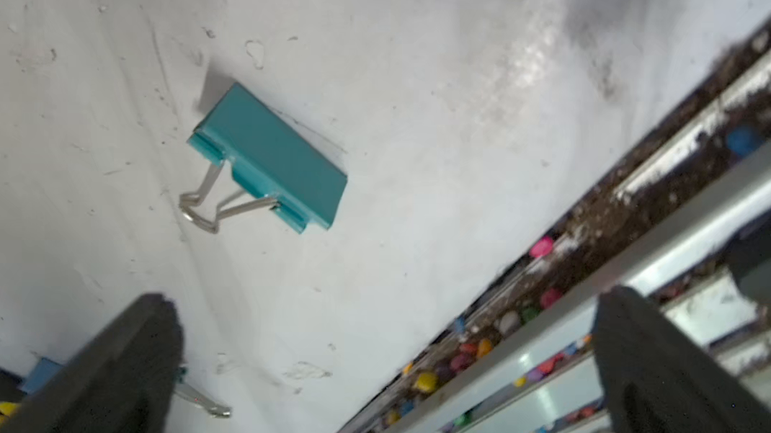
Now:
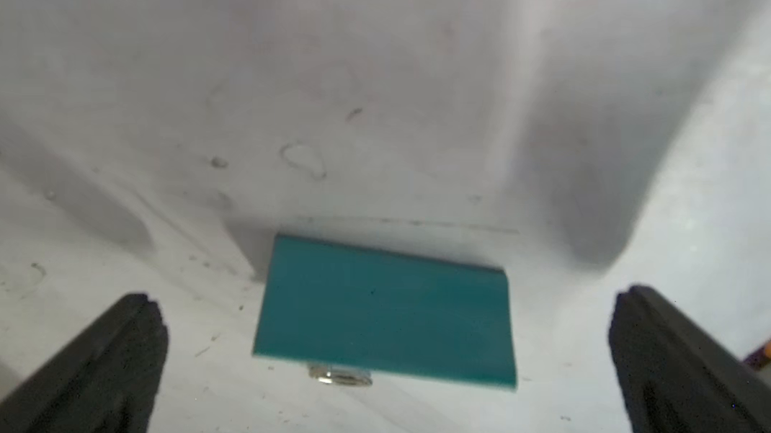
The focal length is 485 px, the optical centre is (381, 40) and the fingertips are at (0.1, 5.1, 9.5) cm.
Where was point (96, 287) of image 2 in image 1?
[81, 83]
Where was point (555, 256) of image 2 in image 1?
[364, 179]
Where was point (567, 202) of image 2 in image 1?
[379, 142]
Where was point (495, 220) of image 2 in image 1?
[338, 139]
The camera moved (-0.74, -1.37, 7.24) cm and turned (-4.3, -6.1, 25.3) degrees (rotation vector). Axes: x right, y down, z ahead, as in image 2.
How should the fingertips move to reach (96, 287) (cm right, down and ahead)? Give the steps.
Match in image 1: (81, 83)
Lens distortion: small, but non-square pixels can throw off triangulation
Depth ~ 12.3 cm
Right of the camera ~ -7.2 cm
Down from the camera ~ 5.8 cm
Offset = (right, down, depth) - fingertips = (-7.2, 5.8, 12.3) - (0.1, 5.1, 9.5) = (-7.3, 0.7, 2.8) cm
Between the fingers? no
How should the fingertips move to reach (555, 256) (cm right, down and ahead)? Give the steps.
Match in image 1: (364, 179)
Lens distortion: small
Corrected for the turn = (364, 179) rotated by (4.3, 6.1, -25.3) degrees = (467, 125)
Parallax in y = 125 - 256 = -131 px
Pixels from centre = 125 - 40 = 85 px
Depth = (focal length * move down - pixels from centre * move ahead) / parallax = (485 * (-1.37) - 85 * 7.24) / (-131) = (-664.45 - 615.4) / (-131) = -1279.85 / (-131) = 9.8 cm
Right of the camera ~ 3.5 cm
Down from the camera ~ 4.1 cm
Offset = (right, down, depth) - fingertips = (3.5, 4.1, 9.8) - (0.1, 5.1, 9.5) = (3.4, -1.0, 0.3) cm
Between the fingers? maybe
